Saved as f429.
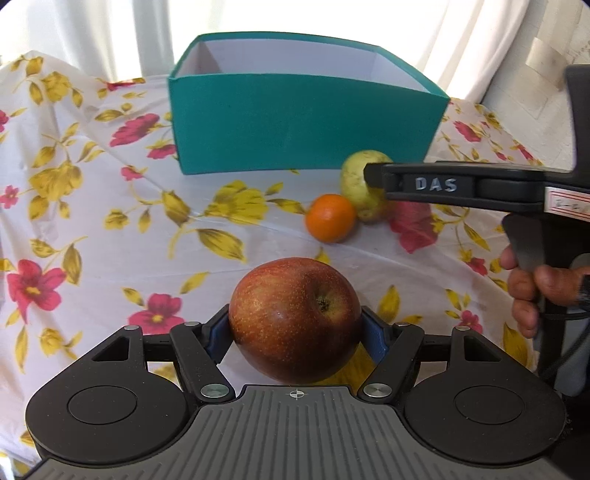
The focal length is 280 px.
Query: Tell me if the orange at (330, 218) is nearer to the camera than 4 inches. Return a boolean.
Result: False
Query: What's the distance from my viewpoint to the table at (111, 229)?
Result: 8.5 inches.
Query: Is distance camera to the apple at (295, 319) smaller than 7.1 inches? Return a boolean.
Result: True
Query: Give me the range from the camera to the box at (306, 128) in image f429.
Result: 9.7 inches.
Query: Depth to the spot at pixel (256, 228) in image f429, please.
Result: 9.3 inches.
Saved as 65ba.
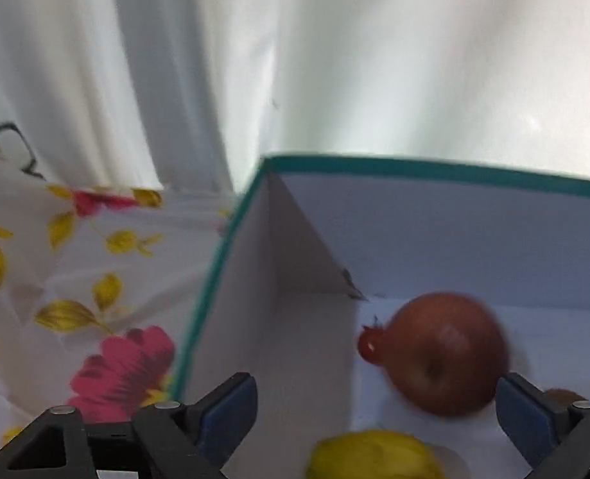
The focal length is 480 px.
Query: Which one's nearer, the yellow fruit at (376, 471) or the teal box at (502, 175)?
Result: The yellow fruit.
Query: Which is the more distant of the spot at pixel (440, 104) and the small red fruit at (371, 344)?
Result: The spot at pixel (440, 104).
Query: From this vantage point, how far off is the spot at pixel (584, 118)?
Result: 12.7 inches.
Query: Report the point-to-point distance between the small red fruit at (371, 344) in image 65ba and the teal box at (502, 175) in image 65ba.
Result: 4.8 inches.
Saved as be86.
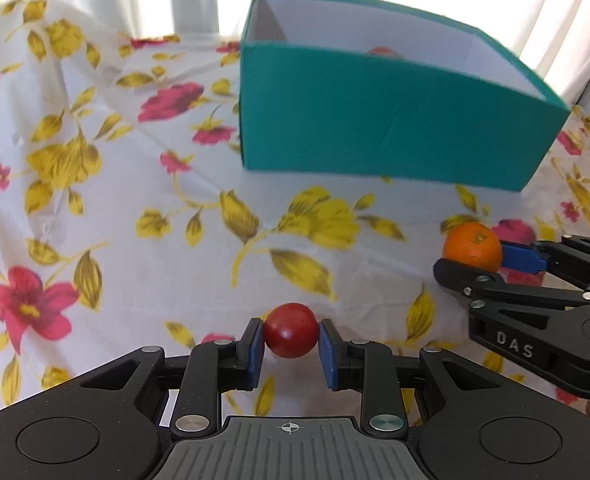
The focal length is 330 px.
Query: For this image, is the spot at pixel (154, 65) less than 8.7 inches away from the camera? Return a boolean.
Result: False
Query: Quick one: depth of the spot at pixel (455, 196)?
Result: 10.4 inches.
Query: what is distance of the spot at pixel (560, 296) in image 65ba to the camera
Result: 11.5 inches.
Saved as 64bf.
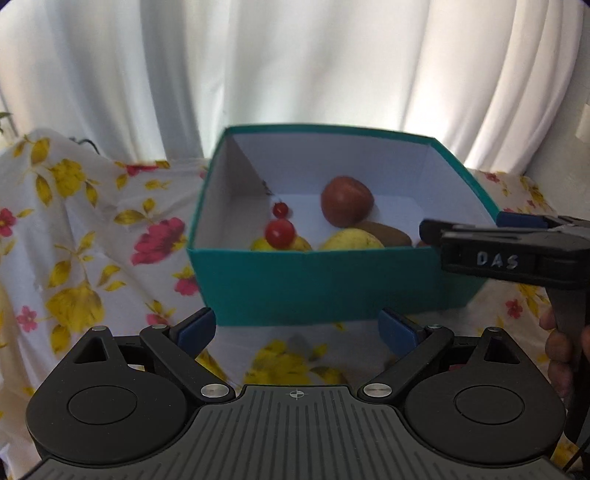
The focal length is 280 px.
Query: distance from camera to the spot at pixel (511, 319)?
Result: 10.0 inches.
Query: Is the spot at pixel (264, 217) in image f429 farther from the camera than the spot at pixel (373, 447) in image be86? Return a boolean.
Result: True
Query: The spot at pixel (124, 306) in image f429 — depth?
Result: 7.0 inches.
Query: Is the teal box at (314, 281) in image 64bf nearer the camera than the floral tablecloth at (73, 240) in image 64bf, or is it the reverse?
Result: The teal box.
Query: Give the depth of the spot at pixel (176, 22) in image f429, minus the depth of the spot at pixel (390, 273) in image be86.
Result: 4.6 inches.
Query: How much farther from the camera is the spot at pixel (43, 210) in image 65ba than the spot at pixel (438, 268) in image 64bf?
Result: 5.5 inches.
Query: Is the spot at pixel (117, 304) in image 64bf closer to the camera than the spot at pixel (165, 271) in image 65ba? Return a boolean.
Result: True
